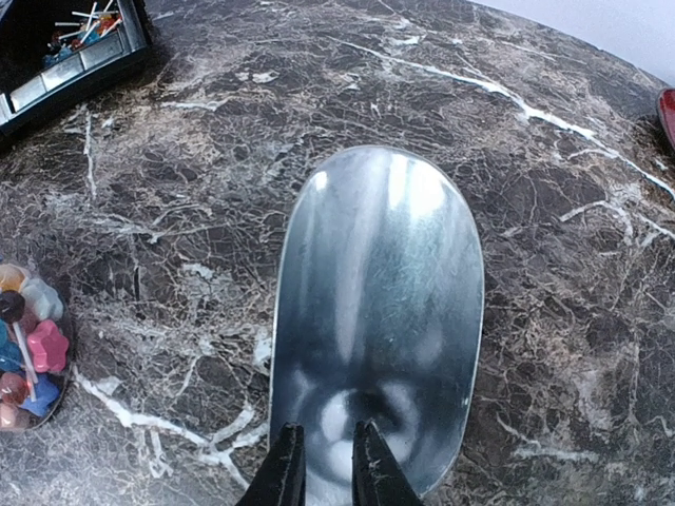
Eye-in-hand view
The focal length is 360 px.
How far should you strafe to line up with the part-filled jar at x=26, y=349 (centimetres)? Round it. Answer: 13 centimetres to the left.
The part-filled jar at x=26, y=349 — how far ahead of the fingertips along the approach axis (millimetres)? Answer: Estimated 22 millimetres.
